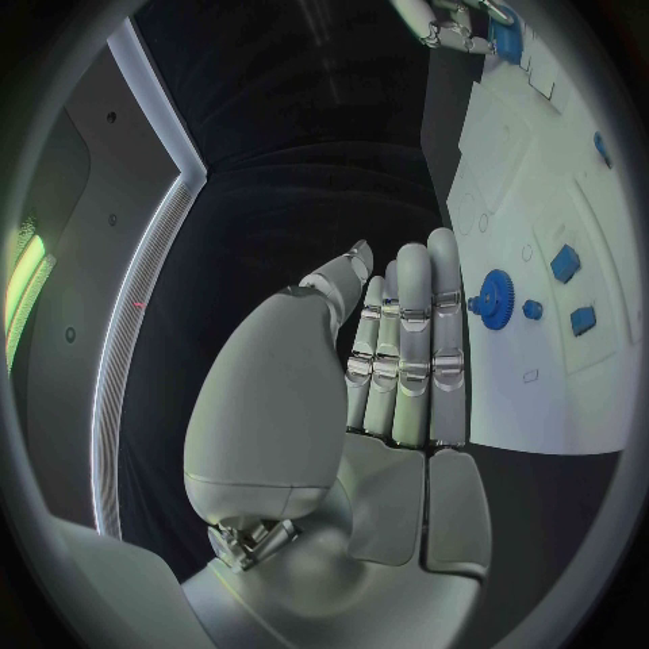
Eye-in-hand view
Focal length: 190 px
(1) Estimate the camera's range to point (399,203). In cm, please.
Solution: 68.1 centimeters
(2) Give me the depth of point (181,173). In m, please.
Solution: 1.175 meters
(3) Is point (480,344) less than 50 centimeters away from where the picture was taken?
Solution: Yep
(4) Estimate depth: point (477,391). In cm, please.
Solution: 20.9 centimeters
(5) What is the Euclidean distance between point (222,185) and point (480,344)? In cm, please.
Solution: 165.8 centimeters
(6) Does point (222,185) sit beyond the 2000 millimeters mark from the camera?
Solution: Nope
